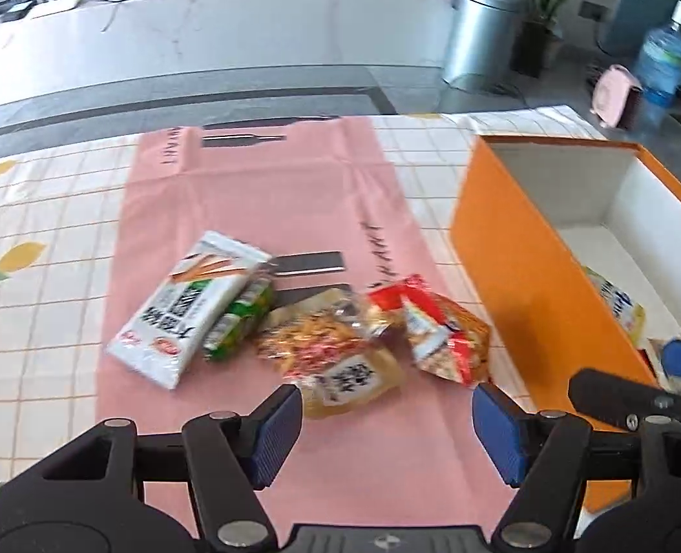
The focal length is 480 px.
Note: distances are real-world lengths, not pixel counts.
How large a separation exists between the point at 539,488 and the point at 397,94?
5.405ft

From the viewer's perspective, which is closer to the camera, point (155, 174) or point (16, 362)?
point (16, 362)

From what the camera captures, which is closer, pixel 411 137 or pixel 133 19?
pixel 411 137

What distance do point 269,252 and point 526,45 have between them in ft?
6.23

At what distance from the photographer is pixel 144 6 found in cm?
134.8

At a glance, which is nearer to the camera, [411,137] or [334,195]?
[334,195]

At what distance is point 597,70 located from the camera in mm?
2017

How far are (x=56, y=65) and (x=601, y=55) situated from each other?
8.340 feet

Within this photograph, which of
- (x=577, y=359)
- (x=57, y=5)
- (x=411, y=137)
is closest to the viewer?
(x=577, y=359)

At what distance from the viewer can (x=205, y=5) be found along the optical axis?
140.8cm

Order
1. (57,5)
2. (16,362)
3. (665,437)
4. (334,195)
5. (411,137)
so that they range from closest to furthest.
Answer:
(665,437), (16,362), (334,195), (411,137), (57,5)

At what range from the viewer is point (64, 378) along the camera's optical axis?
1.041 feet

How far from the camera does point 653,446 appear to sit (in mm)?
74

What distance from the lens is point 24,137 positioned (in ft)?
4.14

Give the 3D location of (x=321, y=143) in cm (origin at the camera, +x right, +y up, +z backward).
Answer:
(-2.4, 15.7, -55.2)

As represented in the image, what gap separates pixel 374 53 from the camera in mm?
1685

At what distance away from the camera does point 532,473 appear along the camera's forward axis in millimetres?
74

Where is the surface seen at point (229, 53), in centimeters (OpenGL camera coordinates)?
(-40.9, 79.3, -155.9)

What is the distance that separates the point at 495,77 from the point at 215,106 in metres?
1.02

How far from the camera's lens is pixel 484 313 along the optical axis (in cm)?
39.6

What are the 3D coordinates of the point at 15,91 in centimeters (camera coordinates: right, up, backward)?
(-121.9, 67.6, -138.6)

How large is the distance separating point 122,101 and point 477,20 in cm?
124.1

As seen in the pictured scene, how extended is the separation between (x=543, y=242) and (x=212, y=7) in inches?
60.81
